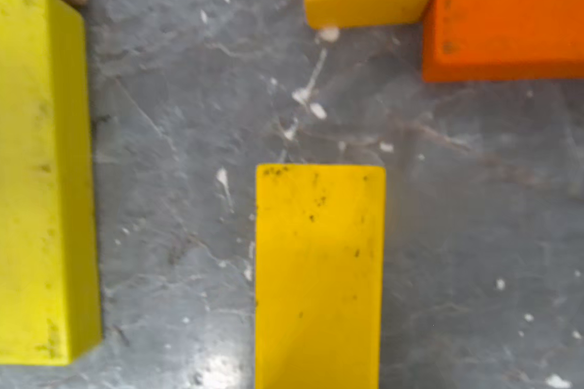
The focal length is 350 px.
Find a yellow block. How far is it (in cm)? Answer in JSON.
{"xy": [320, 205], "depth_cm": 7.7}
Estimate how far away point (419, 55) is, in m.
0.09
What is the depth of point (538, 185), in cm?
9.5
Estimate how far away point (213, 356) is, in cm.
10.4
